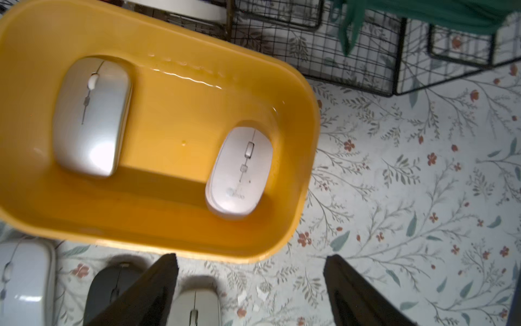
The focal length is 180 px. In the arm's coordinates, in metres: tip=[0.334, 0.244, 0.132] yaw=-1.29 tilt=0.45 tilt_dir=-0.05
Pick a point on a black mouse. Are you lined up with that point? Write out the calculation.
Black mouse: at (116, 277)
Where the gripper would land: (239, 206)
Error right in the picture ≈ -0.130 m
Error up in the picture ≈ -0.072 m
Picture right, in the arm's axes = (cos(yaw), sin(yaw)) = (cos(-1.29), sin(-1.29)) = (0.277, -0.961)
Picture up, in the arm's axes = (-sin(yaw), cos(yaw)) = (0.961, 0.277)
Move = error right × picture right + error up × picture up = -0.130 × (0.277, -0.961) + (-0.072) × (0.961, 0.277) = (-0.105, 0.105) m
Goal = tip + move = (0.334, 0.244) + (-0.105, 0.105) = (0.229, 0.349) m
Distance to move = √((-0.105)² + 0.105²) = 0.148 m
Lined up (within 0.02 m)? 0.148 ≥ 0.02, so no
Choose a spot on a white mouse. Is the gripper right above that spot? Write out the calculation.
White mouse: at (236, 184)
Where the gripper would land: (239, 206)
Error right in the picture ≈ -0.004 m
Error up in the picture ≈ 0.023 m
Picture right, in the arm's axes = (cos(yaw), sin(yaw)) = (cos(-1.29), sin(-1.29)) = (0.277, -0.961)
Picture up, in the arm's axes = (-sin(yaw), cos(yaw)) = (0.961, 0.277)
Move = error right × picture right + error up × picture up = -0.004 × (0.277, -0.961) + 0.023 × (0.961, 0.277) = (0.021, 0.010) m
Goal = tip + move = (0.334, 0.244) + (0.021, 0.010) = (0.355, 0.254) m
Distance to move = √(0.021² + 0.010²) = 0.023 m
Lined up (within 0.02 m)? 0.023 ≥ 0.02, so no
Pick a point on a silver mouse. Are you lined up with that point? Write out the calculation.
Silver mouse: at (89, 119)
Where the gripper would land: (239, 206)
Error right in the picture ≈ -0.139 m
Error up in the picture ≈ 0.082 m
Picture right, in the arm's axes = (cos(yaw), sin(yaw)) = (cos(-1.29), sin(-1.29)) = (0.277, -0.961)
Picture up, in the arm's axes = (-sin(yaw), cos(yaw)) = (0.961, 0.277)
Move = error right × picture right + error up × picture up = -0.139 × (0.277, -0.961) + 0.082 × (0.961, 0.277) = (0.040, 0.156) m
Goal = tip + move = (0.334, 0.244) + (0.040, 0.156) = (0.374, 0.400) m
Distance to move = √(0.040² + 0.156²) = 0.161 m
Lined up (within 0.02 m)? 0.161 ≥ 0.02, so no
